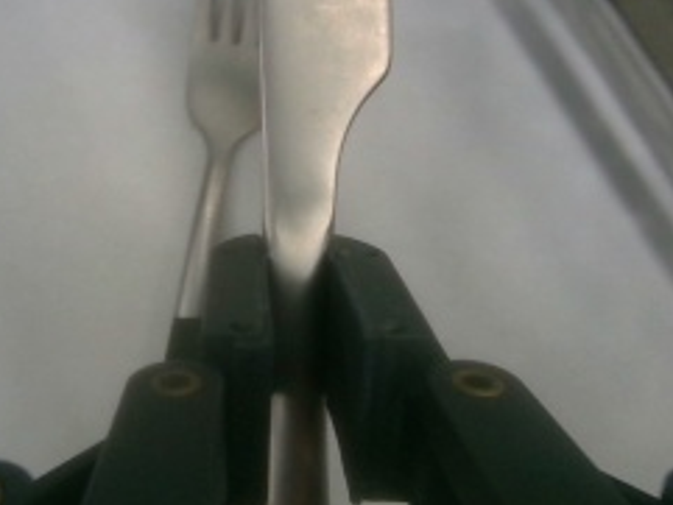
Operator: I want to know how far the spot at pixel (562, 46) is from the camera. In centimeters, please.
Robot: 16.4
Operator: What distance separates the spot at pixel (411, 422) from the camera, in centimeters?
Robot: 7.3
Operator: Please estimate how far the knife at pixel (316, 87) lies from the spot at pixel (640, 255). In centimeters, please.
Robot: 10.4
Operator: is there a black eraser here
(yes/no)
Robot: No
